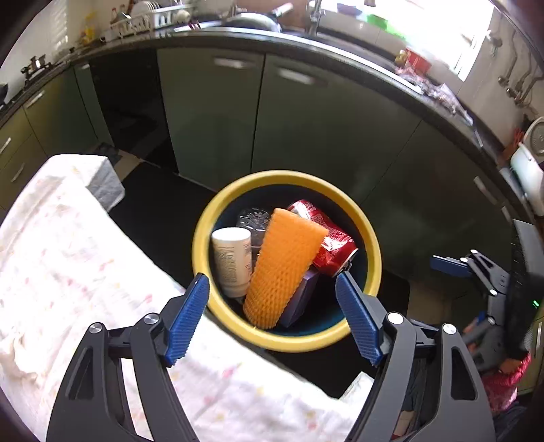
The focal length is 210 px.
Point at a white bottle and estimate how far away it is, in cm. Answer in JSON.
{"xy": [231, 243], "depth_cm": 23.2}
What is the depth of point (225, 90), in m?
0.508
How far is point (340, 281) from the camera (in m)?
0.110
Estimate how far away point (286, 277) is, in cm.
22.4
